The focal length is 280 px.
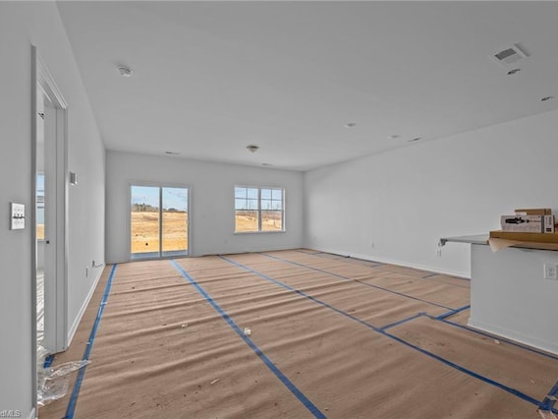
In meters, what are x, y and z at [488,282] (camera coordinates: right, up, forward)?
(2.09, -0.73, 2.64)

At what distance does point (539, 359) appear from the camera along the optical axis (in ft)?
6.97

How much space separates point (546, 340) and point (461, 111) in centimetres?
308

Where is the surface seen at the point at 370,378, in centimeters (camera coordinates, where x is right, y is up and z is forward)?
(67, -121, 195)

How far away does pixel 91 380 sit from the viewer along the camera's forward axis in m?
2.02

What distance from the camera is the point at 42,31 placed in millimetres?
1846

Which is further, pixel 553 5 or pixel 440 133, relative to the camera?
pixel 440 133

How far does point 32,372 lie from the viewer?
1641 millimetres

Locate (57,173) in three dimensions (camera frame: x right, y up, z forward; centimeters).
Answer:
(-187, 30, 244)

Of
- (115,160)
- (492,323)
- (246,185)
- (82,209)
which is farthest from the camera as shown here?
(246,185)

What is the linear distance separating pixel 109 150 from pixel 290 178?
5.05 metres

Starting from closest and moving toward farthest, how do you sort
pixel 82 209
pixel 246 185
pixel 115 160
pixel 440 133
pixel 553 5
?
pixel 553 5 → pixel 82 209 → pixel 440 133 → pixel 115 160 → pixel 246 185

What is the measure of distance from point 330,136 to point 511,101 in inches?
108

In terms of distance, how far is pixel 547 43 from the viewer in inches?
90.6

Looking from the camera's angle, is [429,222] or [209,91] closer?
[209,91]

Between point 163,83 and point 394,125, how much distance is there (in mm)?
3539

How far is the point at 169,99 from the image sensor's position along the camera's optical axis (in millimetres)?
3707

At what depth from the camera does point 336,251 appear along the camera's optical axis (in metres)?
7.93

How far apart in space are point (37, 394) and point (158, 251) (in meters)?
5.69

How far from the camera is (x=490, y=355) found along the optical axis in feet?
7.25

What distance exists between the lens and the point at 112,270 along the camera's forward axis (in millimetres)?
5771

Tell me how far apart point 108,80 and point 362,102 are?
3103 millimetres

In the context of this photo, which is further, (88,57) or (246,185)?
(246,185)
